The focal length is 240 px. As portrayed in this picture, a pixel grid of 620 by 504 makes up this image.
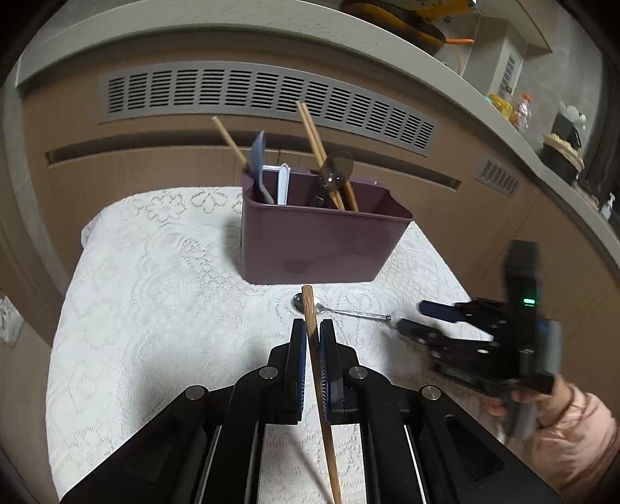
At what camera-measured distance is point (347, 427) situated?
0.582ft

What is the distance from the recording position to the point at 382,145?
0.38m

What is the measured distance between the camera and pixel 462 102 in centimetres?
30.7

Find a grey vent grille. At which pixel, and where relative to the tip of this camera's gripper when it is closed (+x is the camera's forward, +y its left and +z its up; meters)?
(264, 97), offset (0.147, 0.067, 0.269)

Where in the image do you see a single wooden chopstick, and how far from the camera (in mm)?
(310,310), 130 mm

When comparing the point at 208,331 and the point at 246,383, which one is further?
the point at 208,331

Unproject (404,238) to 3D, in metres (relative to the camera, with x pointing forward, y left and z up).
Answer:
(0.430, -0.179, 0.044)

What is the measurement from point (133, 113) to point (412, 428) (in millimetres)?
433

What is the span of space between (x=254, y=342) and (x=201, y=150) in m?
0.29

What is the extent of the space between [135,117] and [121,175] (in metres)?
0.10

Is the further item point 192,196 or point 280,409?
point 192,196

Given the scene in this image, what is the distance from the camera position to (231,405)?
69 millimetres

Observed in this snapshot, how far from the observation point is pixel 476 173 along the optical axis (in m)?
0.48

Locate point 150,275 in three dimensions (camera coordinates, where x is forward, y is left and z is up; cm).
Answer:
(23.4, 18.8, -1.5)

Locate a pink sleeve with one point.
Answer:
(570, 423)

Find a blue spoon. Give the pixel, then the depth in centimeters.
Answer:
(258, 163), 21.7 centimeters

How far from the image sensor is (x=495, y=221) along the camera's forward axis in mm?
653

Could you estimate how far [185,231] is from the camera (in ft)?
0.98

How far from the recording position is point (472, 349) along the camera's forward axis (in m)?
0.17

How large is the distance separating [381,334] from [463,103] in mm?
442

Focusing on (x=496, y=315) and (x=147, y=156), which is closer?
(x=496, y=315)
